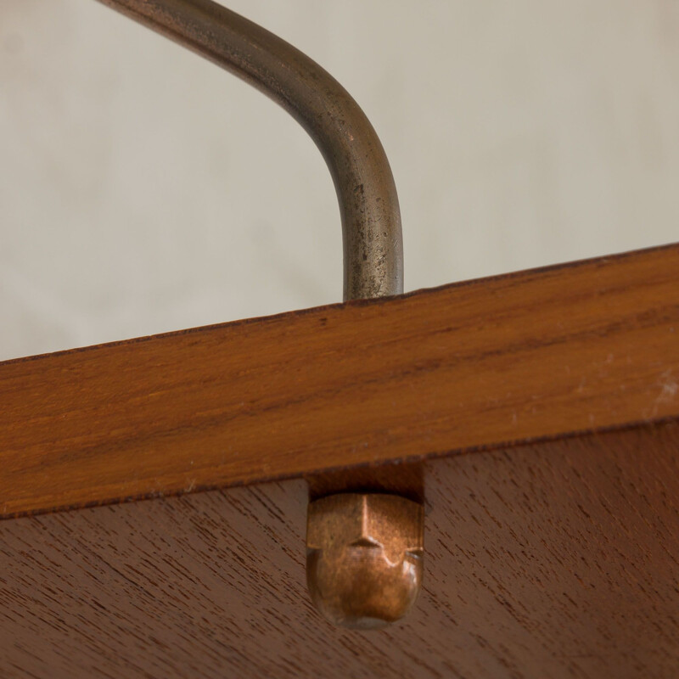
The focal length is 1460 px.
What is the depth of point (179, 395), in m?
0.132
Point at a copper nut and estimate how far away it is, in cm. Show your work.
Position in the image: (364, 558)
Edge pixels: (361, 629), (367, 493)
Size in the image = sqrt((367 - 361)**2 + (629 - 493)**2) = 136 px
Real size ~ 1.2 cm
Depth = focal length * real size / size in the image = 1460 * 1.2 / 136 = 12.9 cm
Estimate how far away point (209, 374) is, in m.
0.132
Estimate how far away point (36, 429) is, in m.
0.137
